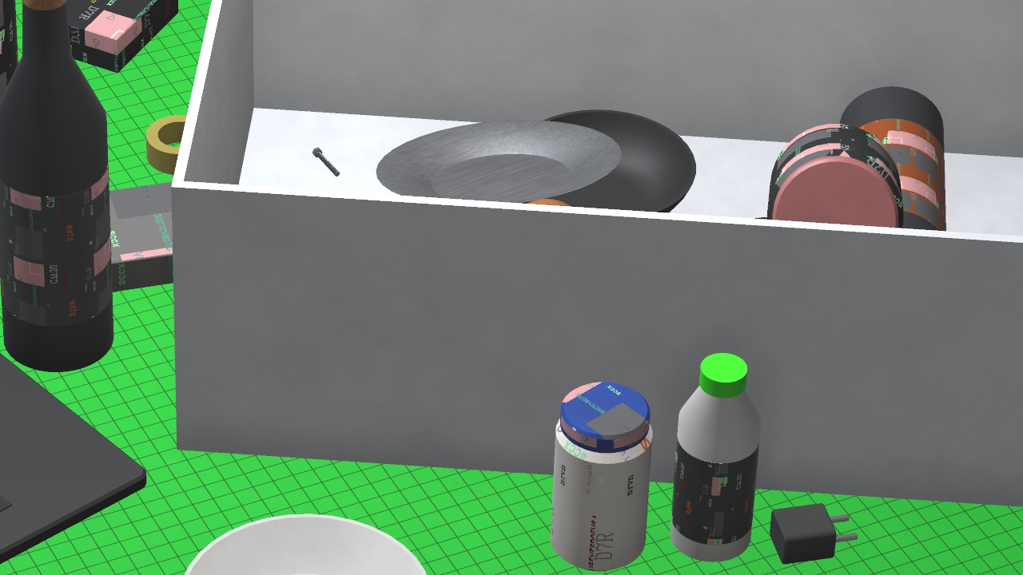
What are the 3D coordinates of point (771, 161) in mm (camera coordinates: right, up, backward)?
(191, 93, -3137)

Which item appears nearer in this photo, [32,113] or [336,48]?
[32,113]

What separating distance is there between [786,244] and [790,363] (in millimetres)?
98

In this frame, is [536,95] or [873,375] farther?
[536,95]

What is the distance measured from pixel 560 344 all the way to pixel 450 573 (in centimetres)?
16.5

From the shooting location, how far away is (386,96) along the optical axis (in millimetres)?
3155

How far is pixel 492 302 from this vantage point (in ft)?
9.078

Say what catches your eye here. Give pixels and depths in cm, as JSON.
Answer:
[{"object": "jar", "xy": [601, 477], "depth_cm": 272.2}, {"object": "bolt", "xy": [324, 160], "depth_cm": 311.3}]

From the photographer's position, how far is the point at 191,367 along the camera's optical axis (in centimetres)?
281.7

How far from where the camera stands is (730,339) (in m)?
2.773

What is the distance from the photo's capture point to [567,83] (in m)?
3.137

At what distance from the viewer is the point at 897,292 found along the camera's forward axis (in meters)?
2.740

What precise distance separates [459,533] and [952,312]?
354mm

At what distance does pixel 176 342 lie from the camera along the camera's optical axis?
280.5cm

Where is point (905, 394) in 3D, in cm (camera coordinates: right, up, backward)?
(25.8, -7.0, -279.2)

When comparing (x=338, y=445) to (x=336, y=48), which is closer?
(x=338, y=445)

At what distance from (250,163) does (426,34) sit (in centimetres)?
15.9

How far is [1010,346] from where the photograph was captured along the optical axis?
276.1cm
